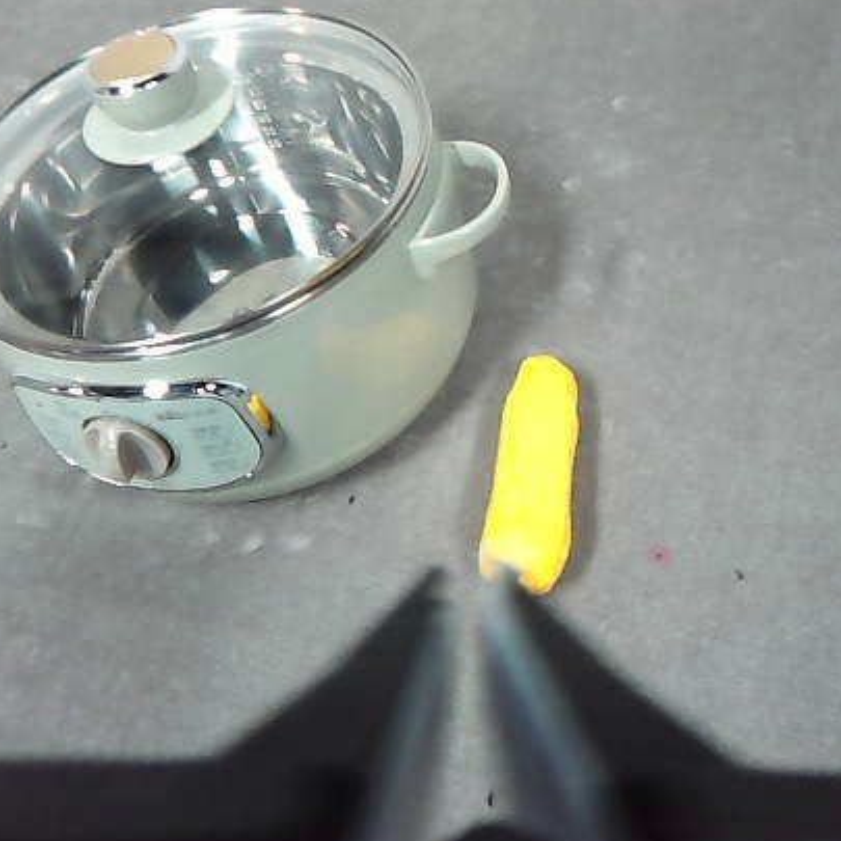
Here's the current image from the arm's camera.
[request] Along the gripper's axis, how far is the lid at <237, 183> ahead of the jaws?
[reply] About 42.3 centimetres.
[request] Sideways, where's the lid at <237, 183> compared to the fingertips?
[reply] Left 13.7 centimetres.
